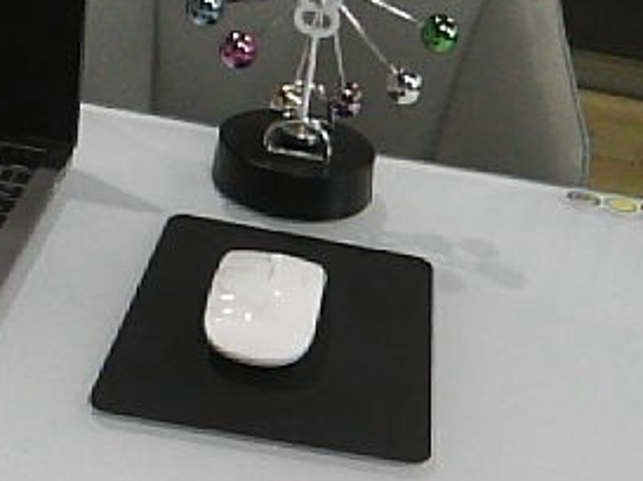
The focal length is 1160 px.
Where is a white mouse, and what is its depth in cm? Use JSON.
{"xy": [262, 295], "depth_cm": 60.5}
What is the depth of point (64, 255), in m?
0.648
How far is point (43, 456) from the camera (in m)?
0.509
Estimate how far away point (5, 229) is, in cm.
64.2
